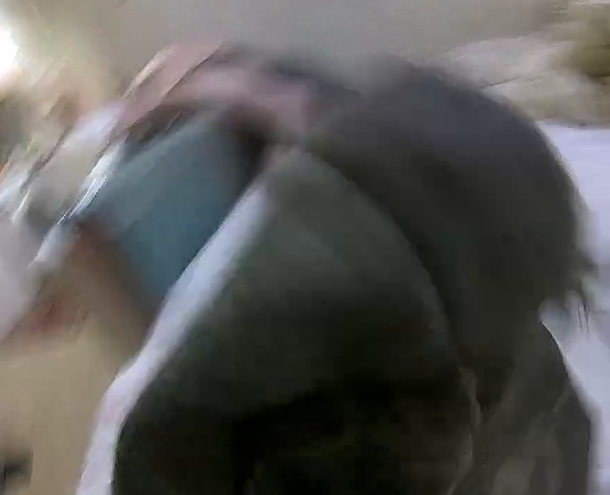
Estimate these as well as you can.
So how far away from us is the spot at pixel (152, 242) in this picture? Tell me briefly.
68 centimetres, roughly.
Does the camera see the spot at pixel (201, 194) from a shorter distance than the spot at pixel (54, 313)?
yes
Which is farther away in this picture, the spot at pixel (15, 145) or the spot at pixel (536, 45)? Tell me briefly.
The farther one is the spot at pixel (15, 145).
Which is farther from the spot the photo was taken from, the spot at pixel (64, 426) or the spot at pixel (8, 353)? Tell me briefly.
Farther: the spot at pixel (8, 353)
